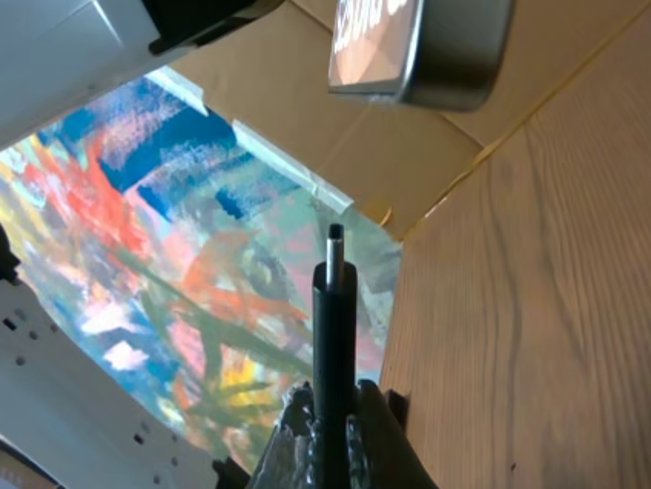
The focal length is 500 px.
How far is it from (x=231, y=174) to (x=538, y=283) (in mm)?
581

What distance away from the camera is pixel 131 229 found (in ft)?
3.30

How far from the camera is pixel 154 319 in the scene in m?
1.15

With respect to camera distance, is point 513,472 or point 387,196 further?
point 387,196

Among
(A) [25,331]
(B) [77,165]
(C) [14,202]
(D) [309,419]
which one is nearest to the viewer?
(D) [309,419]

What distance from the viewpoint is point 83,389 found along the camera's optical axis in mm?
308

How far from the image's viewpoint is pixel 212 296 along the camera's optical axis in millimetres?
1061

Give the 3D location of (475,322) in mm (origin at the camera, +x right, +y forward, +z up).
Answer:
(148, 496, -77)

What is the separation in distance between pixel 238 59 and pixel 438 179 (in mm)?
351

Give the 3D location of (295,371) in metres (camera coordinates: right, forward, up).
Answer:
(-0.069, 1.140, -0.289)

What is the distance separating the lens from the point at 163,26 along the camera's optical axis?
0.19 metres

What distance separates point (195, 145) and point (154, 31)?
691 mm

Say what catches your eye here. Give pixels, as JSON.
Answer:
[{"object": "charger plug", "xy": [333, 312]}]

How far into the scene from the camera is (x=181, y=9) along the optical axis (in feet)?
0.61

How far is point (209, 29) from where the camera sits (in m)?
0.20

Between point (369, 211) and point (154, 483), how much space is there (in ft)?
1.93

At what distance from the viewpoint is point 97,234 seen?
40.81 inches

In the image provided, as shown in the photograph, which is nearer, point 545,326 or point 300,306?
point 545,326
